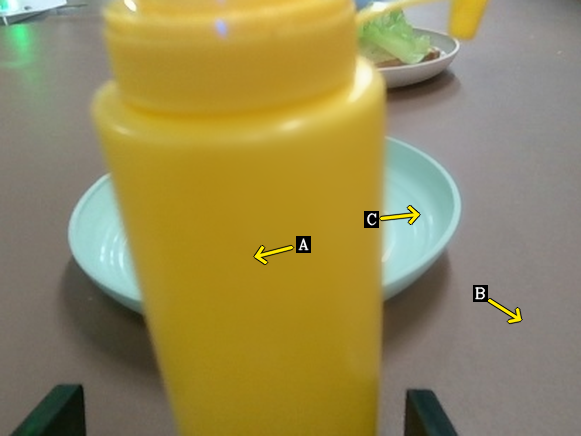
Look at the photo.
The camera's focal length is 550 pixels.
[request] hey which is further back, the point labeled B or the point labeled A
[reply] The point labeled B
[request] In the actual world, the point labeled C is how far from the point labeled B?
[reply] About 3.1 inches
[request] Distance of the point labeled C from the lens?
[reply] About 11.4 inches
